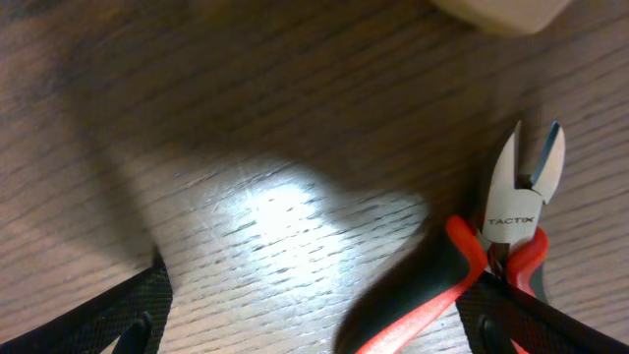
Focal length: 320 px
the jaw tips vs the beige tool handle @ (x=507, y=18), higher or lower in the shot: lower
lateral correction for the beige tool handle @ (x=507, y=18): right
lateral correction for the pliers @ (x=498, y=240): right
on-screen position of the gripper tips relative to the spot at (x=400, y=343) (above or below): above
